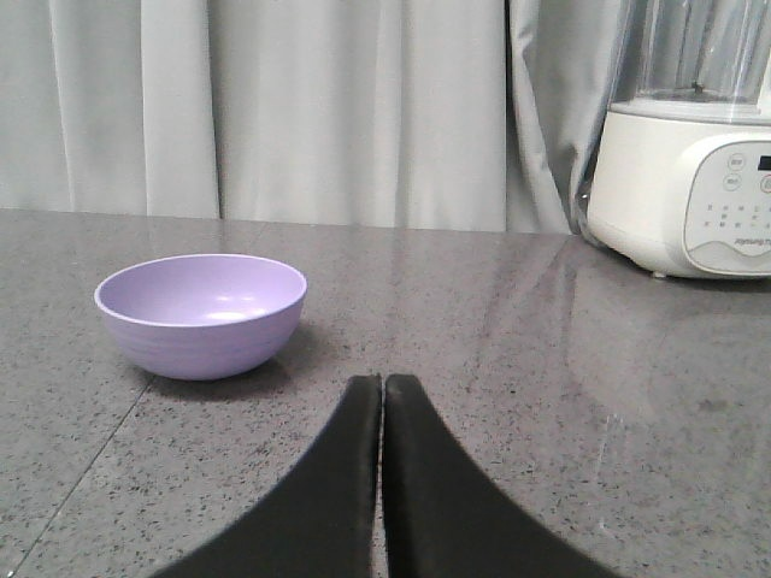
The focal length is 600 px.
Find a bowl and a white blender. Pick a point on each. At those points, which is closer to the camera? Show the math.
Bowl: at (186, 316), depth ~ 44.2 cm
White blender: at (681, 189), depth ~ 57.7 cm
Compare the depths: 44.2 < 57.7
Closer: bowl
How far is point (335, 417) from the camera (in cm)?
9.7
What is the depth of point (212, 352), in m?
0.35
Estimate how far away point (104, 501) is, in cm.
28.6
